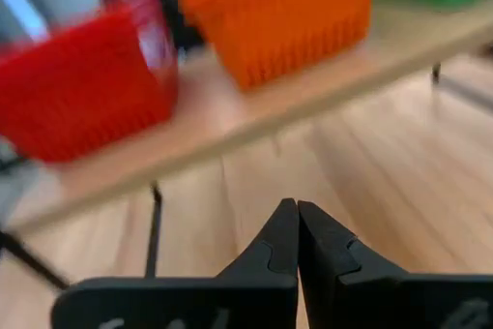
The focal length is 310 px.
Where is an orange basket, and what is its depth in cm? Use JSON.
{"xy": [275, 24], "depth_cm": 18.1}
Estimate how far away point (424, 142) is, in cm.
32.8
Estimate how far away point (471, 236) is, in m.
0.234
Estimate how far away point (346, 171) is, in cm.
33.2
